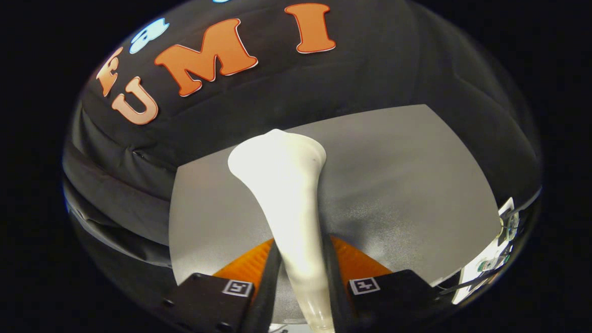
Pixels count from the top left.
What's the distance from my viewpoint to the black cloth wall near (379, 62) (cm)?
59.7 cm
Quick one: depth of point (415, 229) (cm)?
13.9 cm
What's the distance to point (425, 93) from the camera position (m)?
0.769 m
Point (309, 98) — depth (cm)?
80.9 cm
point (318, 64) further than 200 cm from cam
no
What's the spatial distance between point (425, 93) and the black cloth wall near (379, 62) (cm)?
52.8 cm
